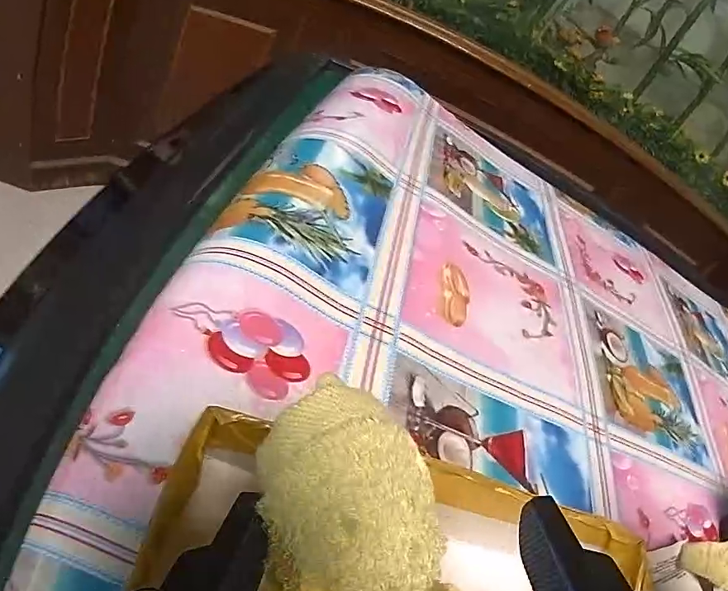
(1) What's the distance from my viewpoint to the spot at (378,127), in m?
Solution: Roughly 0.384 m.
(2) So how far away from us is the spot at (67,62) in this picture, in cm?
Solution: Roughly 102.0 cm.
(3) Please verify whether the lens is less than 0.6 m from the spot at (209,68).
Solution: No.
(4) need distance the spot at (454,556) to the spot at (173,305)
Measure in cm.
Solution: Roughly 15.5 cm.
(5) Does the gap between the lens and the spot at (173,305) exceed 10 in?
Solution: No.
